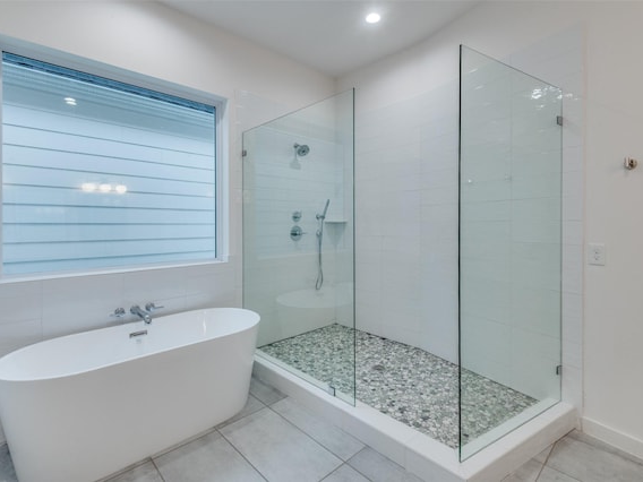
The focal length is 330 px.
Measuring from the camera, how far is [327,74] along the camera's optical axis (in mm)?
3554

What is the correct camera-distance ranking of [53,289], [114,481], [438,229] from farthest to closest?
1. [438,229]
2. [53,289]
3. [114,481]

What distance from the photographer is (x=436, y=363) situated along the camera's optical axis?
2.67 m

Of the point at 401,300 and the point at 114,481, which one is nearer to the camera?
the point at 114,481

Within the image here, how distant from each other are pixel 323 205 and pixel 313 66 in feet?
5.66

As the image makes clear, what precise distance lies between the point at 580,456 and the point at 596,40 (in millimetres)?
2259

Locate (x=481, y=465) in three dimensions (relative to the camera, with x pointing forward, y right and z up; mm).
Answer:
(1441, 709, -993)

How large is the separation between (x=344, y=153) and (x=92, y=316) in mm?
2089

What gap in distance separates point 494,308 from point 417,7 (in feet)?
7.29

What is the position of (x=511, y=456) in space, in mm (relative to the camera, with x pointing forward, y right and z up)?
(1556, 906, -1030)

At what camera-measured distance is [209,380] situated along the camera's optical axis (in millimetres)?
1930

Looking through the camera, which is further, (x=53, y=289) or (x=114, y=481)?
(x=53, y=289)

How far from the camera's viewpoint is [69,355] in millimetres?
1964

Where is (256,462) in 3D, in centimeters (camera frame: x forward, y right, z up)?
(168, -33, -113)

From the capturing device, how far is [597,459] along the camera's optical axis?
5.48 feet

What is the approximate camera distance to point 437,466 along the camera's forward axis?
1460mm

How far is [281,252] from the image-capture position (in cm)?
280

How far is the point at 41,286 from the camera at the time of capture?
1.98m

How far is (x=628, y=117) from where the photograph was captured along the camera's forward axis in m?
1.71

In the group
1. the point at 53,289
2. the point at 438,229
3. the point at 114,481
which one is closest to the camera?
the point at 114,481

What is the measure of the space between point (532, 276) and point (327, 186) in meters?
1.53

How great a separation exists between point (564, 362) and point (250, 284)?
7.64 feet

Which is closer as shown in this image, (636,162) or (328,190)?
(636,162)
